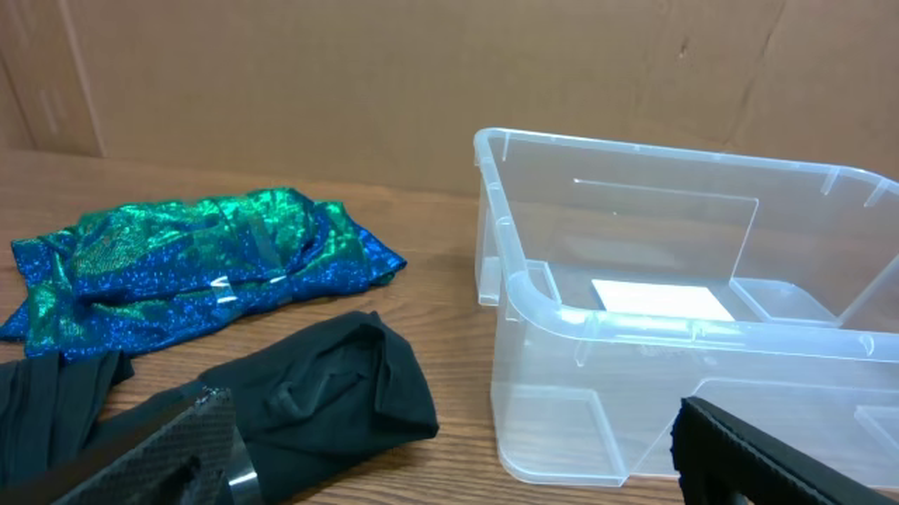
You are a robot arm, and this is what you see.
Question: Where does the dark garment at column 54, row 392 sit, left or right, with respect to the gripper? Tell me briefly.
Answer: Easy: left.

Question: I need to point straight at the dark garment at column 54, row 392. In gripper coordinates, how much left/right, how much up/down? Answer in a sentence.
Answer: Go 22.4 cm left and 10.9 cm down.

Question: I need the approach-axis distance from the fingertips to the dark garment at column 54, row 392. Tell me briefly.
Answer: About 12.3 cm.

